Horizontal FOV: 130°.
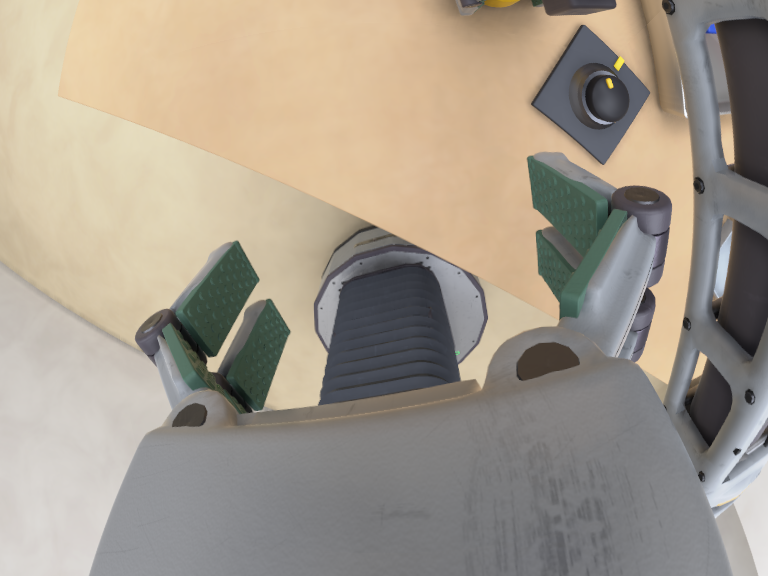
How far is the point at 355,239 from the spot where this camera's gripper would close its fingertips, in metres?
0.984

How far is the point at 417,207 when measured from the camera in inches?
13.60

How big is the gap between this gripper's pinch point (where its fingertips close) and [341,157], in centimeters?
22.5

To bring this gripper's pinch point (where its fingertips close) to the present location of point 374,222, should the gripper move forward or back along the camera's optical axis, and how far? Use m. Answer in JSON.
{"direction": "forward", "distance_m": 0.228}

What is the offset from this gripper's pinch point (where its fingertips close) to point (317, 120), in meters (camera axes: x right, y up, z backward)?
(-0.067, 0.149, -0.166)

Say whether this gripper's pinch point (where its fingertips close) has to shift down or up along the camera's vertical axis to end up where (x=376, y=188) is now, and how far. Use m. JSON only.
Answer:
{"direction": "up", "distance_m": 0.088}

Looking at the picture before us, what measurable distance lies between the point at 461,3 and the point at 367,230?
0.940m

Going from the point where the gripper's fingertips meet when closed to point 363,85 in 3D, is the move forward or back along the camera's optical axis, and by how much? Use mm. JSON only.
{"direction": "forward", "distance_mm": 147}

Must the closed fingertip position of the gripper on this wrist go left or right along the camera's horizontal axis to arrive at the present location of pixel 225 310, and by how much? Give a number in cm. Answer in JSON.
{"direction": "left", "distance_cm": 5.8}

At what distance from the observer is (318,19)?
0.237m

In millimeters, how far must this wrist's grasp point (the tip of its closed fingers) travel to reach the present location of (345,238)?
1122

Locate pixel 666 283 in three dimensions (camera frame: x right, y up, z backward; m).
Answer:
(0.431, 0.007, -0.390)

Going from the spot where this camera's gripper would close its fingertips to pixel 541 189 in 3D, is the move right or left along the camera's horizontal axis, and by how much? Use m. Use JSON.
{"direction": "right", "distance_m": 0.049}

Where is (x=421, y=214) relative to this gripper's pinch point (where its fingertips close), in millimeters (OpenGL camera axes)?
(36, 65, -221)

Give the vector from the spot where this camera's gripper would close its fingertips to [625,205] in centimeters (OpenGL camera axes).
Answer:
(5.1, 0.5, 6.8)

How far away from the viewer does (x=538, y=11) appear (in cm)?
22.1

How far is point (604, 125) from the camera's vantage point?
0.266 metres

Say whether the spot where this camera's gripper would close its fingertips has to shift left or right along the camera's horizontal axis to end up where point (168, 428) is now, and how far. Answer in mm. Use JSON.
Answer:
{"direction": "left", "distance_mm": 40}

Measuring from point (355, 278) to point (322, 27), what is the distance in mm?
791

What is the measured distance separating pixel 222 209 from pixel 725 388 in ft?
4.451
